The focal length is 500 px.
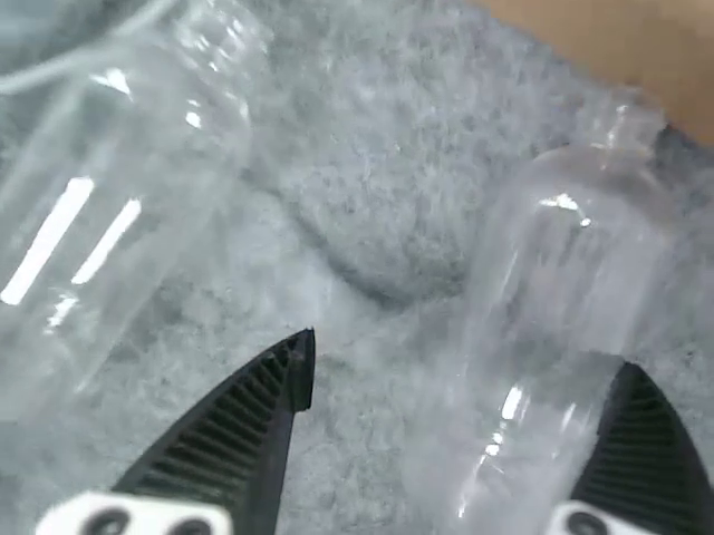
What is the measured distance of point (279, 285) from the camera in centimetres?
14.8

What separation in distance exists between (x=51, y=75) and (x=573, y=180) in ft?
0.478

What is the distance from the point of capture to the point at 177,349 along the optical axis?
153 millimetres

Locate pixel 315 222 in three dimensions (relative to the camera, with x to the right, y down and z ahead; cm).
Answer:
(-1.5, -1.3, 14.5)

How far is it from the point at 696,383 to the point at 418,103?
11.9cm

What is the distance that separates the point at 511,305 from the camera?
0.140 m

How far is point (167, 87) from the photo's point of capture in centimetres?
13.8

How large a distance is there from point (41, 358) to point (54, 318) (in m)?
0.014

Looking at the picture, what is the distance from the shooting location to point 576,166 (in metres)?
0.139

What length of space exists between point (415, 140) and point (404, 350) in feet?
0.202

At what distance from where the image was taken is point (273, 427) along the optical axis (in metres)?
0.104

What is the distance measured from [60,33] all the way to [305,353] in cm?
10.9

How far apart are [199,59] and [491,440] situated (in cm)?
12.9

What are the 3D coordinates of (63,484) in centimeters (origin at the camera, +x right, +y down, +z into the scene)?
(-9.9, 7.0, 16.4)

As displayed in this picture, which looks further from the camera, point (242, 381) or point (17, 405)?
point (17, 405)

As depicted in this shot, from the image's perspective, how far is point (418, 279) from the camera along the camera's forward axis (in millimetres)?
148

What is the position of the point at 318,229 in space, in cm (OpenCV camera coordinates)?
(-1.4, -1.1, 14.5)

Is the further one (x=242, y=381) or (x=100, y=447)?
(x=100, y=447)

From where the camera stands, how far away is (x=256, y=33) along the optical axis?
0.135 meters

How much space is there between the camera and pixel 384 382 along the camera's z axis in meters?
0.154

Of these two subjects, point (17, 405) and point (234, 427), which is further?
point (17, 405)
